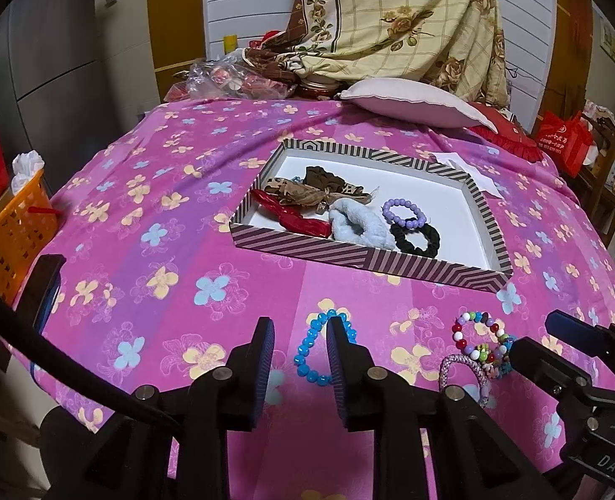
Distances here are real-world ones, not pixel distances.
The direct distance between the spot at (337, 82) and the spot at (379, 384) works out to 99.1 cm.
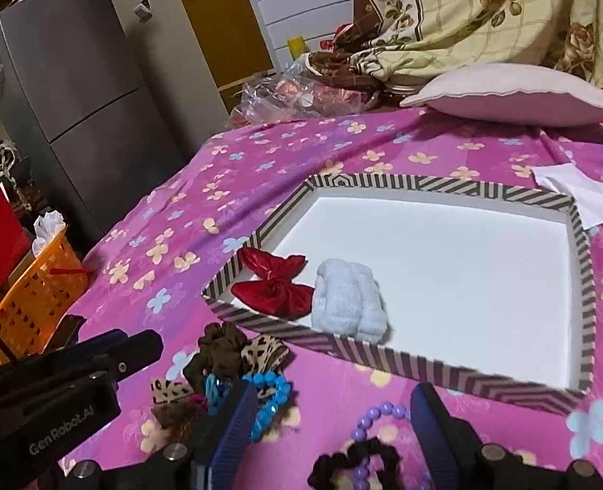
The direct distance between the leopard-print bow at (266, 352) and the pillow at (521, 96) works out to 52.3 cm.
